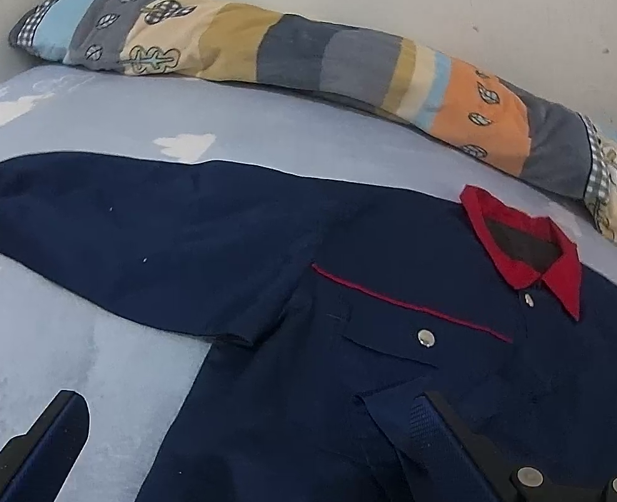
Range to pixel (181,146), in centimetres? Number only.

44.2

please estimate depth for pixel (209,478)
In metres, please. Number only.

0.169

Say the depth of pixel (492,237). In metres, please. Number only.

0.398

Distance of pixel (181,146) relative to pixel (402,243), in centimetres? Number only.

28.3

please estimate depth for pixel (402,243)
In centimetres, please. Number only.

35.3

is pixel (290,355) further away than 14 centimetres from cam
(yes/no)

yes

